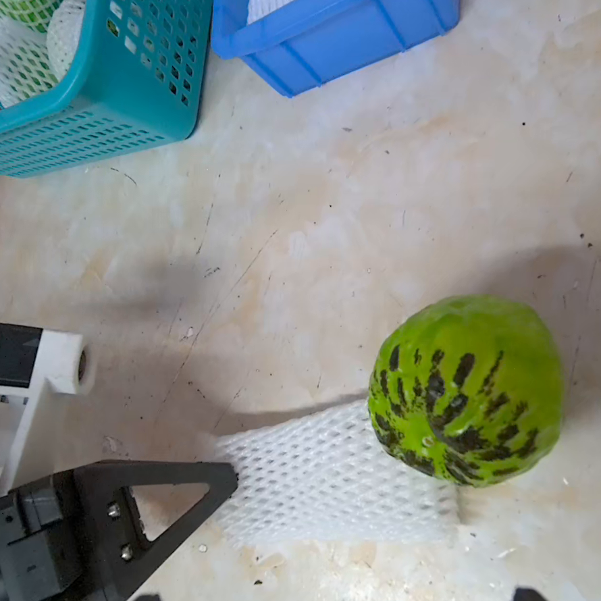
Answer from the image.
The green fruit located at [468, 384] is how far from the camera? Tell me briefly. Around 15.7 cm.
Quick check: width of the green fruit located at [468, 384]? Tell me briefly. Maybe 7.0 cm.
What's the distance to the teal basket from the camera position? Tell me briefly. Roughly 29.3 cm.
